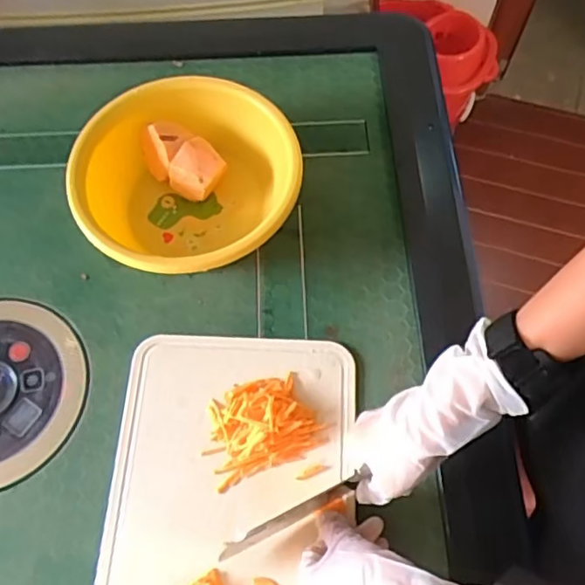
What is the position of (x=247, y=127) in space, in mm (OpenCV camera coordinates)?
(-48, -176, 636)

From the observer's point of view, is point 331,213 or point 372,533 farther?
point 331,213

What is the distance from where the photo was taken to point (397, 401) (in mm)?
444

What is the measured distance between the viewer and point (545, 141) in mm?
1587

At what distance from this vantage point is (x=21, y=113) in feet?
2.321

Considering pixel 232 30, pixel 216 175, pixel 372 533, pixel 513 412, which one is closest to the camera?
pixel 513 412

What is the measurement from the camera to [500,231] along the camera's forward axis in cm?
148.1

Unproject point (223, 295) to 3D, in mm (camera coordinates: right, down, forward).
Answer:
(-70, 3, 610)

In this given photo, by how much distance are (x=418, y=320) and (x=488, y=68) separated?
978 mm

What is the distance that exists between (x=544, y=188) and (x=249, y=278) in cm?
125.0

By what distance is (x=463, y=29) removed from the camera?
4.656 feet

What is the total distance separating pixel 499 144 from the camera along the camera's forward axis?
158.5cm

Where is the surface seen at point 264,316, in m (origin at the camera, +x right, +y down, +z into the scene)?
(-0.029, 0.024, 0.602)

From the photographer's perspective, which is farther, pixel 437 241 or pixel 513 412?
pixel 437 241

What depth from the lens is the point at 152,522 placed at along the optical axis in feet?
1.711

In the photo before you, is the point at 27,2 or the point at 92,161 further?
the point at 27,2

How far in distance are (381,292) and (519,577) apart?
0.985 ft

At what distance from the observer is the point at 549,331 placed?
0.354m

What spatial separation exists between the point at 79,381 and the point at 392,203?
1.230 feet

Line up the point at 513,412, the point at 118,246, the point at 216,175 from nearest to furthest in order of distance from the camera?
the point at 513,412, the point at 118,246, the point at 216,175

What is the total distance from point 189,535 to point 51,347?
0.755 ft

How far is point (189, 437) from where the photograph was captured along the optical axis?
549 millimetres

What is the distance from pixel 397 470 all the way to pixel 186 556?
0.693 ft
